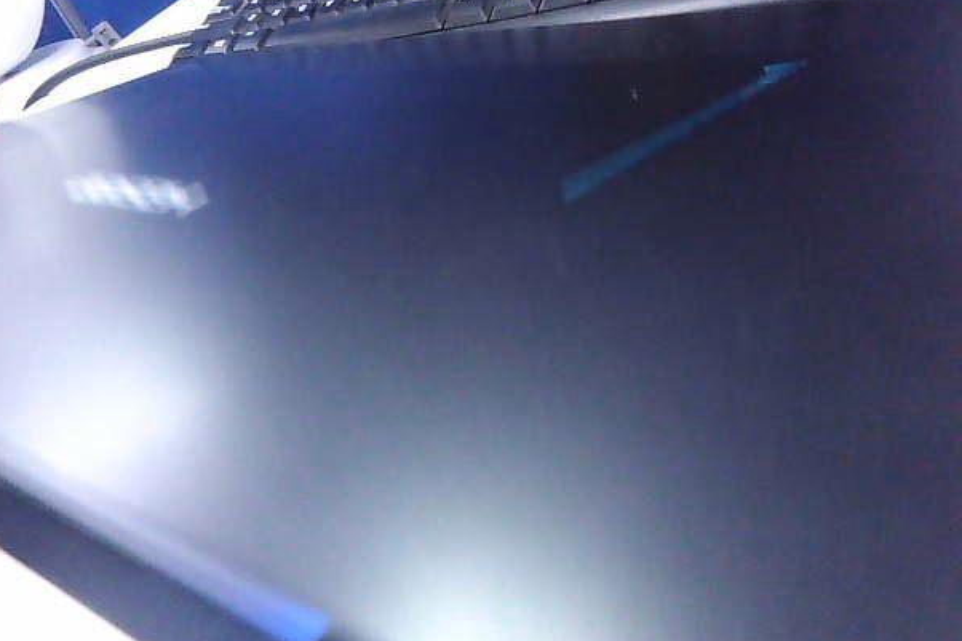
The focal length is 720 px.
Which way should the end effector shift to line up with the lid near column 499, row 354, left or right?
right
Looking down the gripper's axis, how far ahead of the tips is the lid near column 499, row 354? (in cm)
roughly 6.8cm
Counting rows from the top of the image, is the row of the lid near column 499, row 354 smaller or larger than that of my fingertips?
smaller
